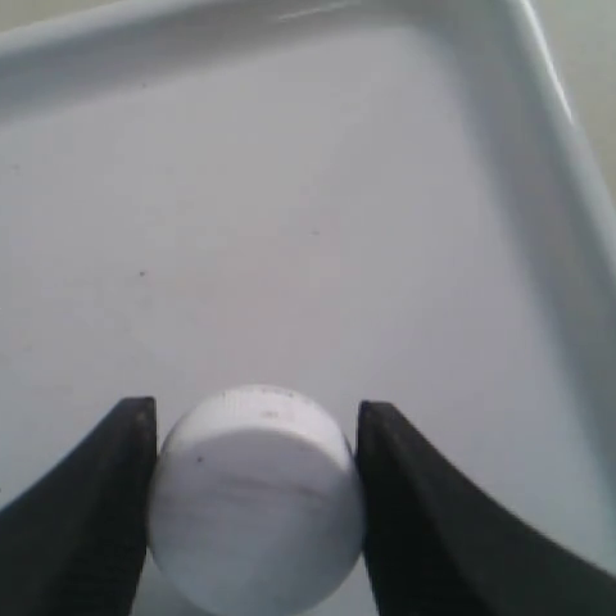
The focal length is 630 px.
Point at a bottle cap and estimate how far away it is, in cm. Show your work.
Location: (256, 504)
Edge pixels: (149, 500), (361, 500)
Size in the image = 361 − 149 = 212 px
Real size ≈ 3.2 cm
Distance from the camera = focal length × real size / size in the image = 630 × 3.2 / 212 = 9.5 cm
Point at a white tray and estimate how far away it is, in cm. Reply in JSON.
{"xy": [234, 193], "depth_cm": 15.7}
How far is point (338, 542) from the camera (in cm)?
7.2
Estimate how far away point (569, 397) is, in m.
0.146
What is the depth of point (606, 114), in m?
0.160
